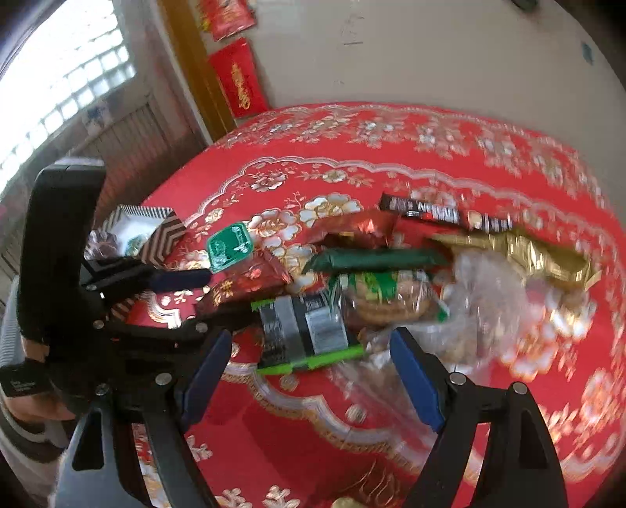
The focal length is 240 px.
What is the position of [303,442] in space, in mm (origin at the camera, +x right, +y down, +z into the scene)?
(-4, 107, 114)

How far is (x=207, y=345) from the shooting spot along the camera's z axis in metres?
0.09

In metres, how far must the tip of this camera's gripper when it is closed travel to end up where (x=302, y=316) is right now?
0.01

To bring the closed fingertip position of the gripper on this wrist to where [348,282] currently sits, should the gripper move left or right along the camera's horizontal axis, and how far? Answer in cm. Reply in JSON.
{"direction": "right", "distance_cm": 2.1}

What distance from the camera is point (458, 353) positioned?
0.308 ft

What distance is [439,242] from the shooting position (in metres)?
0.15

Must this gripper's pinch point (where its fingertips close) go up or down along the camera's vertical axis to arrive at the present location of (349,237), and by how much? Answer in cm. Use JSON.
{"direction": "up", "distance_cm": 5.6}

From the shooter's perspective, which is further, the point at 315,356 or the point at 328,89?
the point at 328,89

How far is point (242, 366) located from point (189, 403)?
0.10 metres

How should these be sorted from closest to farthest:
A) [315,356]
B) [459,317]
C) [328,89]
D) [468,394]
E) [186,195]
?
[468,394] → [459,317] → [315,356] → [186,195] → [328,89]

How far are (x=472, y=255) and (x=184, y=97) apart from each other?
0.82 m

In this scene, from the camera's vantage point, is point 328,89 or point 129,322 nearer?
point 129,322

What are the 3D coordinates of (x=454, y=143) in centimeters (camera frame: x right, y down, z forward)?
(21.3, -17.7, 27.6)

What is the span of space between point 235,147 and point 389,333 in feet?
1.51

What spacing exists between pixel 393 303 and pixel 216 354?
9.0cm

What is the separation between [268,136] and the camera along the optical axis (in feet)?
1.39

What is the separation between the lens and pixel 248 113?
63.7cm

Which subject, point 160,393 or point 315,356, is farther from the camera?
point 315,356

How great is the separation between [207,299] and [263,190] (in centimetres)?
16.6

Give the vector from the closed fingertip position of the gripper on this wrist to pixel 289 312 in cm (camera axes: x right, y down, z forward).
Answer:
(-1.3, -0.8, 1.2)

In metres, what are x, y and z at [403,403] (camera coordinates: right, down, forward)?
(0.049, 0.074, 0.105)

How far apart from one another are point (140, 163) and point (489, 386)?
2.660ft

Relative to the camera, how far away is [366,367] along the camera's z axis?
0.402ft

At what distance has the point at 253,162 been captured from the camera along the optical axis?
353mm

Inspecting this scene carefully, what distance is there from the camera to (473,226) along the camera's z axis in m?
0.17

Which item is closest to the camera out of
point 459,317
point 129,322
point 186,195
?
point 459,317

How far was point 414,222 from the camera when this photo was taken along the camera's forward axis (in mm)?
200
